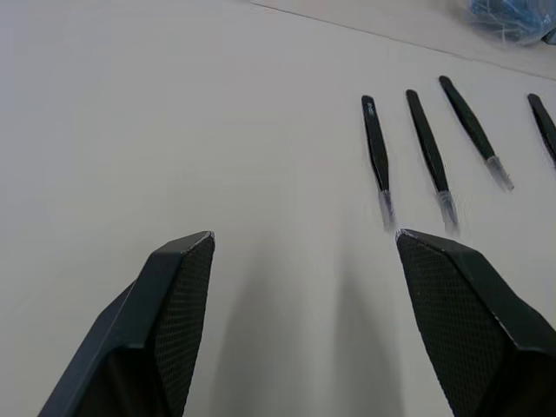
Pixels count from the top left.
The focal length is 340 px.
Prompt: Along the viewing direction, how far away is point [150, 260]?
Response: 71 mm

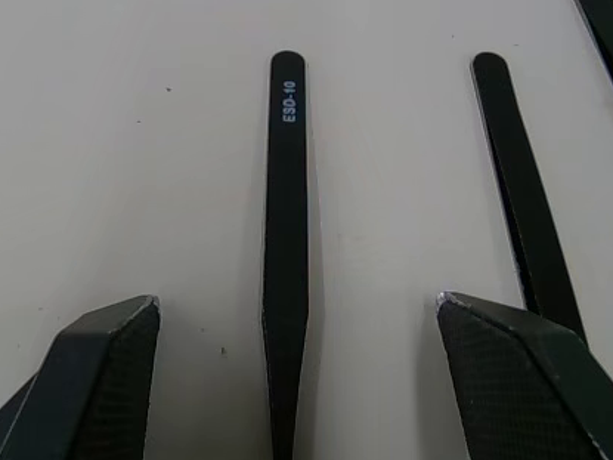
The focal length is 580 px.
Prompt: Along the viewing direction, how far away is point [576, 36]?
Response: 162 mm

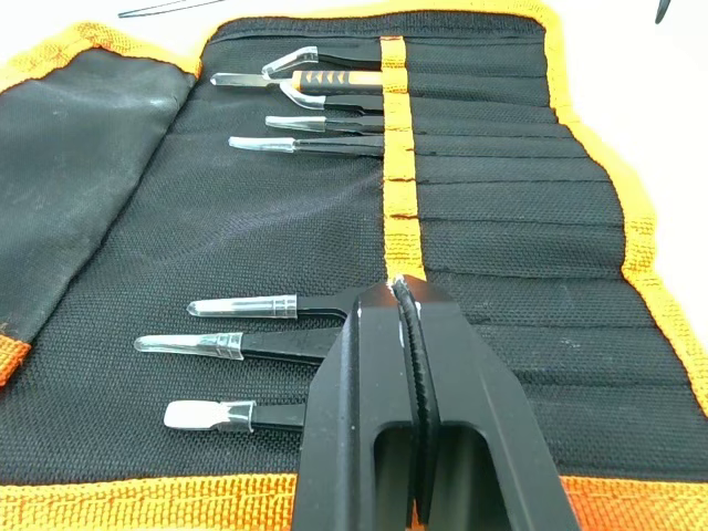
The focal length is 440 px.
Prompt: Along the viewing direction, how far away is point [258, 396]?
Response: 103 mm

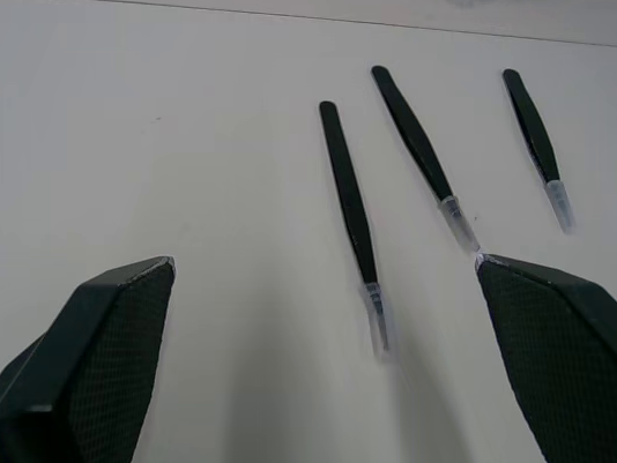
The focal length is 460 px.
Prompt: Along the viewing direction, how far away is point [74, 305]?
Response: 68 mm

